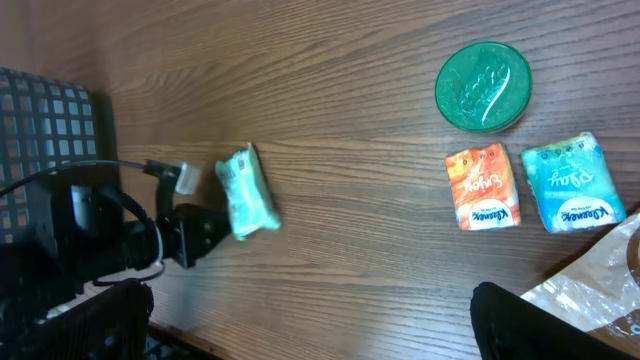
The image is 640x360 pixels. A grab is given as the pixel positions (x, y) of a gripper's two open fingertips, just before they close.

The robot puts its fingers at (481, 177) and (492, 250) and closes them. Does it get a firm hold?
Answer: No

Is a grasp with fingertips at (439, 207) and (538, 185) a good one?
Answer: Yes

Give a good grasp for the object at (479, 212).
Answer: [[444, 191], [528, 178]]

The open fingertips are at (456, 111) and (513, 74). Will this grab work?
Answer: No

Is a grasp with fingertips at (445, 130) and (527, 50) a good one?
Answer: Yes

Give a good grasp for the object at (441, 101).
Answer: [[435, 122], [540, 59]]

